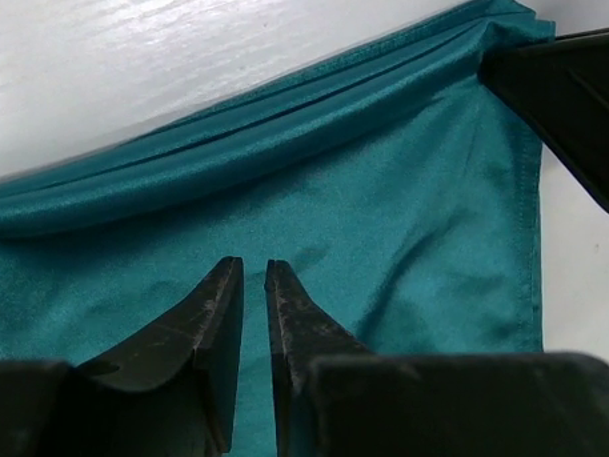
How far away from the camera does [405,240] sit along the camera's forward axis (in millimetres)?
232

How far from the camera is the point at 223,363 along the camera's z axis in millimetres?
108

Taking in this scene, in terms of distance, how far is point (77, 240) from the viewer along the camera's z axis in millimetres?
170

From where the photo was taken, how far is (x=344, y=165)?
208 millimetres

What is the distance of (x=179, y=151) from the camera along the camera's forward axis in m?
0.17

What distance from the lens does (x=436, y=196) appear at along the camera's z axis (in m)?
0.23

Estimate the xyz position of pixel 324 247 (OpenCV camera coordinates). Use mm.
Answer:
(8, 7, 216)

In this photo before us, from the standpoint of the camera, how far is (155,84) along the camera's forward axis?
0.541 ft

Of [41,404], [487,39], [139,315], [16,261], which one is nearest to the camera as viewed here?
[41,404]

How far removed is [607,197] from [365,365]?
0.19 m

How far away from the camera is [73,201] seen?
15.9cm

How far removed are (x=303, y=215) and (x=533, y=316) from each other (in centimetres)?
15.9

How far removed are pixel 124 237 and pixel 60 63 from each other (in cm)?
6.0

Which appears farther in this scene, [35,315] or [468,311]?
[468,311]

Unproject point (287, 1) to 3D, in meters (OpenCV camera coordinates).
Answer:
(-0.006, -0.078, 0.176)

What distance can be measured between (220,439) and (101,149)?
10.1cm

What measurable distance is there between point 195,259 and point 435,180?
10.9 centimetres

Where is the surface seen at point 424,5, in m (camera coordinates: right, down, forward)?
(0.046, -0.086, 0.201)

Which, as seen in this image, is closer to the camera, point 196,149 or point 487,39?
point 196,149

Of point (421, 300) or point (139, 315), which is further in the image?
point (421, 300)

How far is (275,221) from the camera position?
203 millimetres

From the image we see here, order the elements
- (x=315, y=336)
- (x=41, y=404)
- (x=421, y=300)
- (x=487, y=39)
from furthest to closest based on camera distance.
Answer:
(x=421, y=300)
(x=487, y=39)
(x=315, y=336)
(x=41, y=404)

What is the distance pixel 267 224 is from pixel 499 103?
118mm
